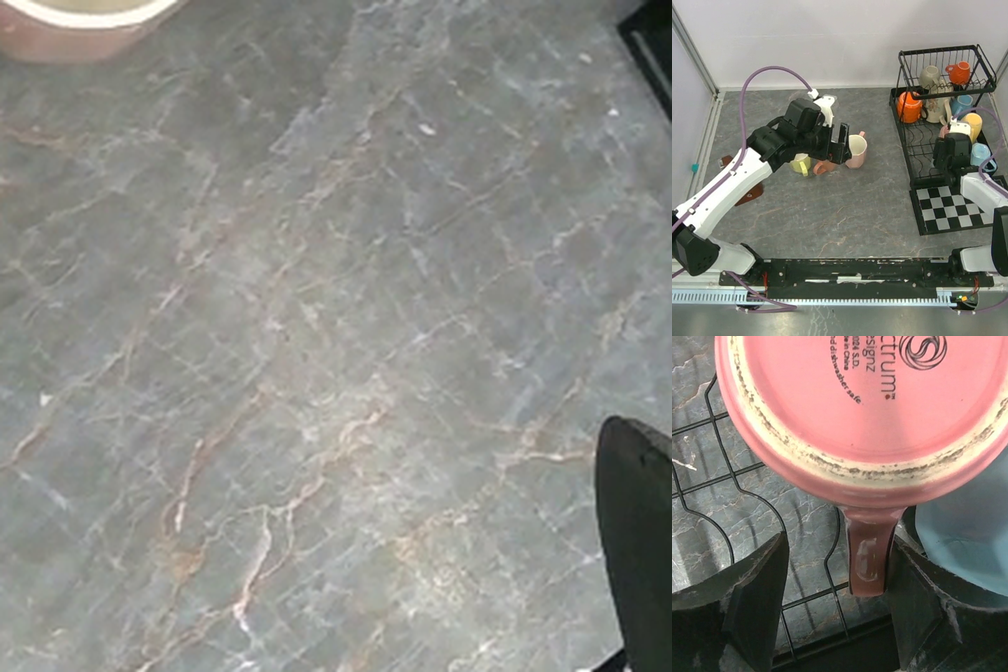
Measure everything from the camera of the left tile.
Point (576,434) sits 44.0 centimeters from the camera.
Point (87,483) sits 37.8 centimeters from the camera.
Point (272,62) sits 38.6 centimeters from the camera.
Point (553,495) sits 43.9 centimeters from the camera.
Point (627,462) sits 13.6 centimeters from the camera.
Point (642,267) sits 44.4 centimeters from the camera.
